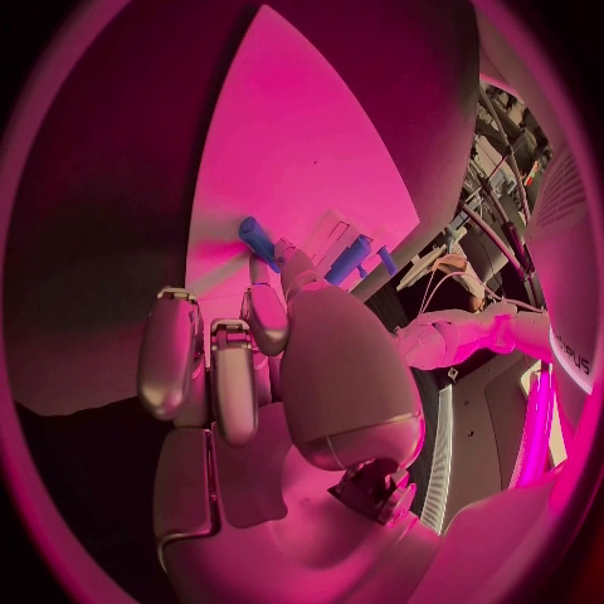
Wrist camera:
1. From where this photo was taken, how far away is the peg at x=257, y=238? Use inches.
4.3 in
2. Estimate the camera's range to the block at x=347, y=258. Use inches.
7.0 in
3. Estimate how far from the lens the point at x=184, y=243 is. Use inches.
3.7 in
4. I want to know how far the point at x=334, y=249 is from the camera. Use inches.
6.8 in
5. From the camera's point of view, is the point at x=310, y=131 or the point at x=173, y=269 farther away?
the point at x=173, y=269
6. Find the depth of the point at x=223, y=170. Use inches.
2.9 in
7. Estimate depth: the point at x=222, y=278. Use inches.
5.4 in
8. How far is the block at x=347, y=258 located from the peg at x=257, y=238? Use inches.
4.2 in
